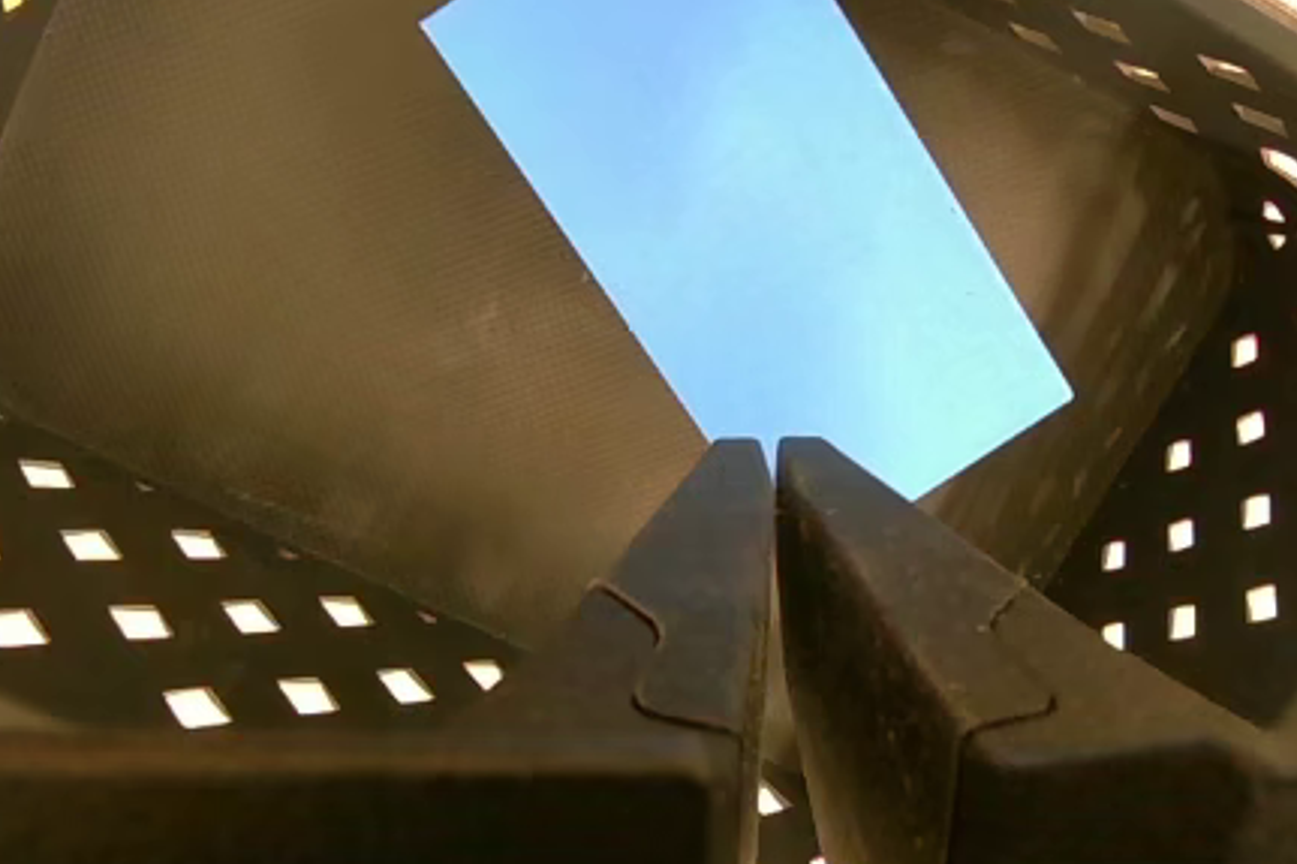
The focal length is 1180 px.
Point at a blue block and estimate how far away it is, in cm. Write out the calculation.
Position in the image: (744, 176)
Endpoints: (610, 297), (898, 105)
Apparent span = sqrt((898 - 610)^2 + (297 - 105)^2) = 346 px
True span: about 4.6 cm
Distance from the camera = focal length * true span / apparent span = 1180 * 4.6 / 346 = 15.7 cm
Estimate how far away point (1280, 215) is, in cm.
19.7
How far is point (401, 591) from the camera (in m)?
0.223
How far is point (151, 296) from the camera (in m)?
0.207
